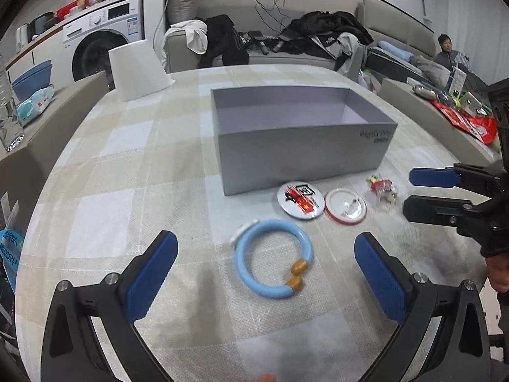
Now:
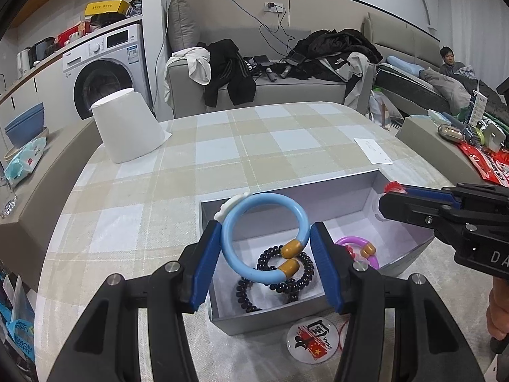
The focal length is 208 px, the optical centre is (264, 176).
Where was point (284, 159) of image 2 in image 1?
hidden
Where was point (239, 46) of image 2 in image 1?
[234, 21]
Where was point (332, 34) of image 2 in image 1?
[325, 15]
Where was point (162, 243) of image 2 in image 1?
[169, 140]
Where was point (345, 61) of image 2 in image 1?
[336, 40]
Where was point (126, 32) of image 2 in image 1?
[127, 5]
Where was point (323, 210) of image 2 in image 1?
[305, 115]
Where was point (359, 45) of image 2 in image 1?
[350, 26]
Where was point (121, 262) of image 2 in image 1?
[130, 156]
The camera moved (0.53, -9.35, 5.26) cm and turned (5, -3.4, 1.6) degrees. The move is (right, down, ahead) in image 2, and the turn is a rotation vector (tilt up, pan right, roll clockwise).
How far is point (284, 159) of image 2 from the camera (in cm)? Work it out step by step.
Match in image 1: hidden, so can't triangulate
Depth ≈ 32.2 cm
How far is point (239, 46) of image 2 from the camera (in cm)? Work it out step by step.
Match in image 1: (234, 21)
Lens distortion: too large to triangulate
Depth ≈ 135.8 cm
